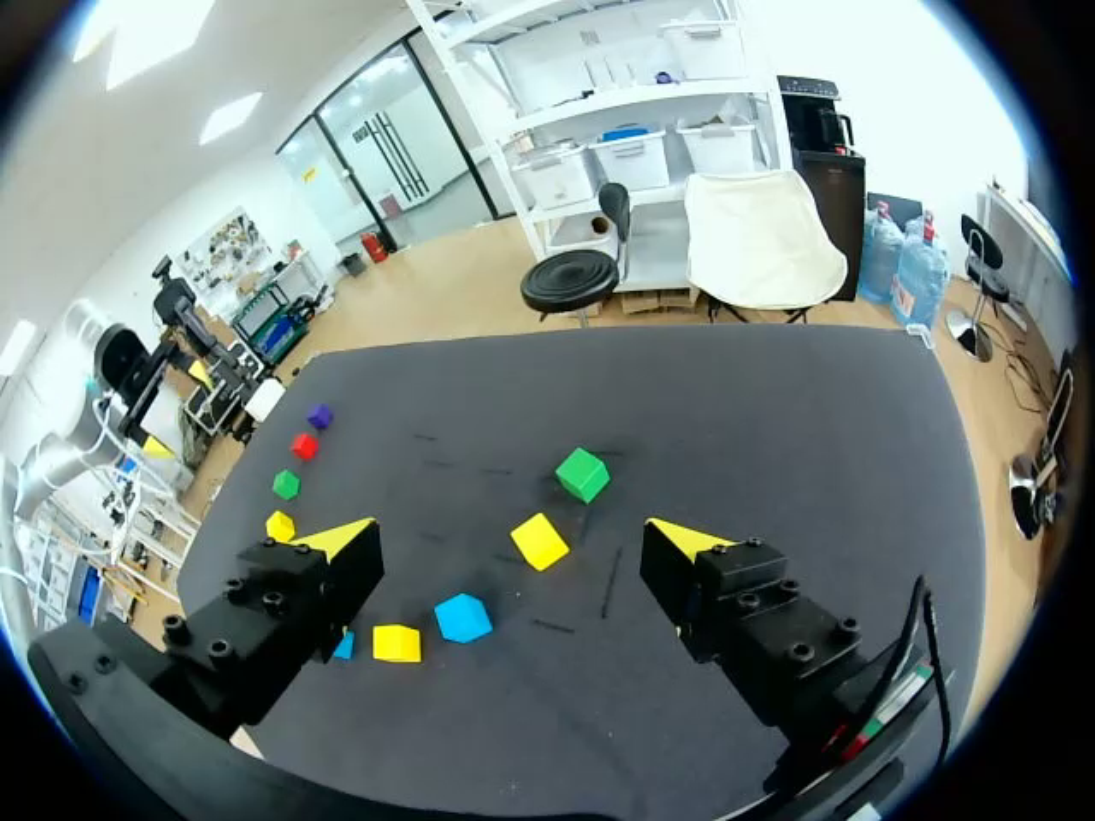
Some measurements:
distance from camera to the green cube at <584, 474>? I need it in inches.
11.2 in.
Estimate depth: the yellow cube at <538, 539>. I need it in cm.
25.8 cm.
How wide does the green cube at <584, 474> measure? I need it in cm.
4.0 cm.
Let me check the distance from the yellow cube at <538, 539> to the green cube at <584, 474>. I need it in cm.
6.4 cm.
